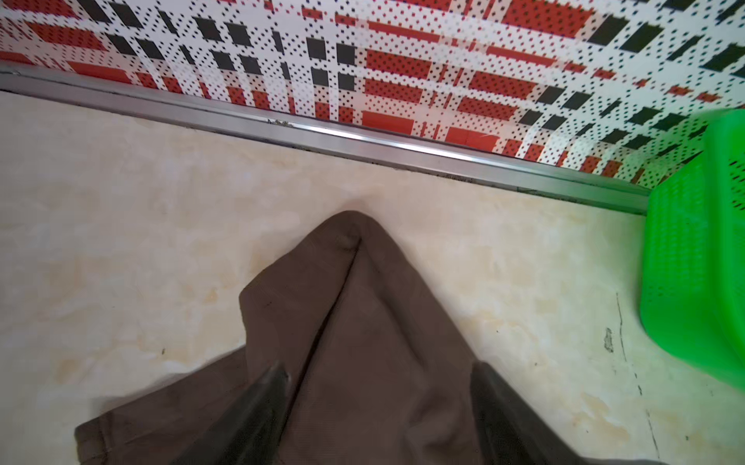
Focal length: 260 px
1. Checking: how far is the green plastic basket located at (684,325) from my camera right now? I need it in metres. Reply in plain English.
From where the picture was taken, the green plastic basket is about 0.235 m away.
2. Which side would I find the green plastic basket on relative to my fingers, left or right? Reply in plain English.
Relative to the gripper, the green plastic basket is on the right.
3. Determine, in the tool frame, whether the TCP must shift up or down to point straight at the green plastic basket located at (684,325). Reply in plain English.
In the tool frame, pointing straight at the green plastic basket located at (684,325) requires the gripper to move down.
